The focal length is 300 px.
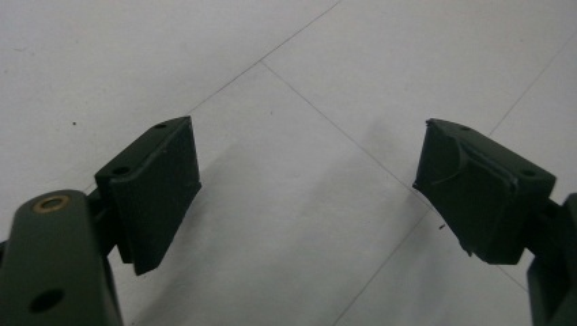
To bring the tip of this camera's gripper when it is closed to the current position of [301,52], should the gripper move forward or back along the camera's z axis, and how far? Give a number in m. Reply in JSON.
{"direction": "forward", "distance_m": 0.025}

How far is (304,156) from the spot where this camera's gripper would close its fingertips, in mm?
7

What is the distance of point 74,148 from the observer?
0.111 metres

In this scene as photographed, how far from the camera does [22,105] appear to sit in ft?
0.384

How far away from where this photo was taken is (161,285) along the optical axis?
95 millimetres

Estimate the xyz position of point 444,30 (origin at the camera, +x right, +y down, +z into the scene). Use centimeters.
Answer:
(7.5, -6.4, 14.0)

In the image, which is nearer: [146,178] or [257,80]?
[146,178]

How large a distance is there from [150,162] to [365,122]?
83 mm

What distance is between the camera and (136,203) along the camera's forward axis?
0.218 feet

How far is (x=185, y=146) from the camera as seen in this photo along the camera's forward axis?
3.51 inches

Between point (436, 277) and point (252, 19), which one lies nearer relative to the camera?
point (436, 277)

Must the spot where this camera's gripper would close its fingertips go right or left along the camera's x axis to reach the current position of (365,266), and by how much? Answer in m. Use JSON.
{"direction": "right", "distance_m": 0.021}

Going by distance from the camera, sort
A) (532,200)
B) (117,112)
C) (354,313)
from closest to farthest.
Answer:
(532,200) < (354,313) < (117,112)

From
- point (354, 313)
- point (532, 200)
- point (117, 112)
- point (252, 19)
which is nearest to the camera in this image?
point (532, 200)

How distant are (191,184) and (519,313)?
0.377 ft

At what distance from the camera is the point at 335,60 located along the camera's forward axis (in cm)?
13.2

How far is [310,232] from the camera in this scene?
0.103m

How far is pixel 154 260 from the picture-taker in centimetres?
7.4

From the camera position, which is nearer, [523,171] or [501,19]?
[523,171]

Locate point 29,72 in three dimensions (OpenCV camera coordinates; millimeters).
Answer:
(-109, -38, 123)

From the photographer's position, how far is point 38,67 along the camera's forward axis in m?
0.124

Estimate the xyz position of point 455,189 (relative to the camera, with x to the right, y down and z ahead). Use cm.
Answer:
(4.6, 0.7, 8.0)

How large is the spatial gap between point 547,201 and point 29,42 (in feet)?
0.629

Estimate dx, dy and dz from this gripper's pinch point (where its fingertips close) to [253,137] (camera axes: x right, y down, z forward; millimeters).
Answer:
(-18, -5, 9)

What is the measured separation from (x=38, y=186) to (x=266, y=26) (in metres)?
0.112

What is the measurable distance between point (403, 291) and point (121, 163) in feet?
0.304
